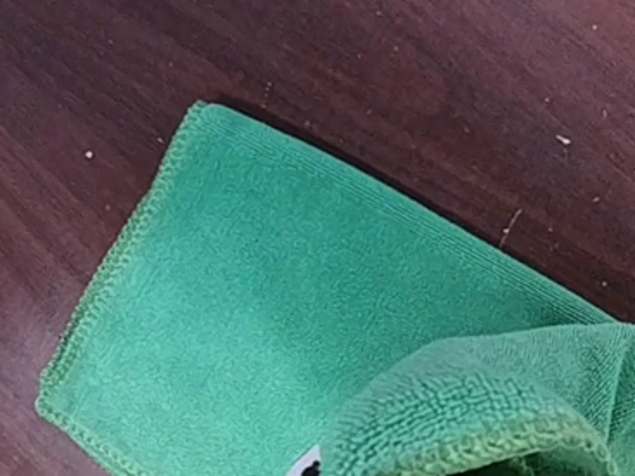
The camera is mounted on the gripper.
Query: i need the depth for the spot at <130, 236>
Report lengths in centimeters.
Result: 22.0
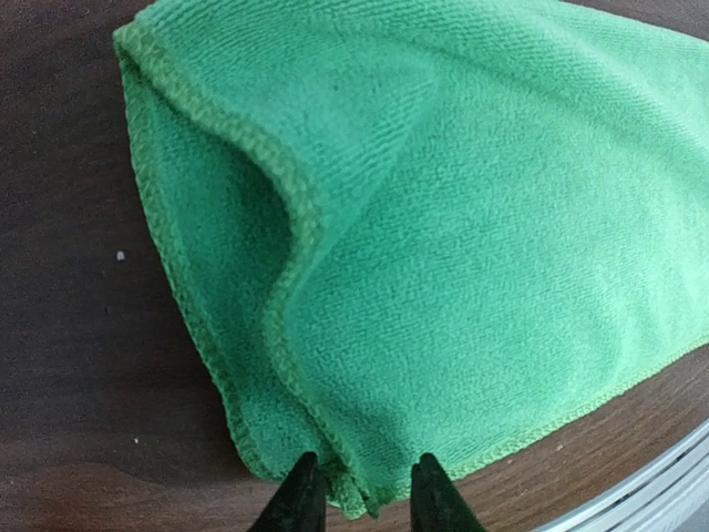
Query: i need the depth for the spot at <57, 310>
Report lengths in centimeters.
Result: 8.8
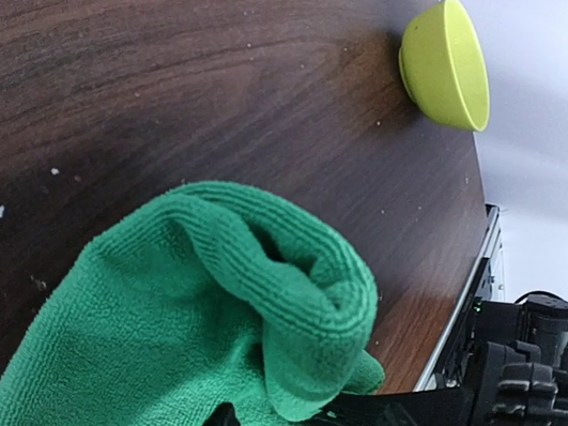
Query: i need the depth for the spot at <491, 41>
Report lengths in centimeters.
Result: 37.9
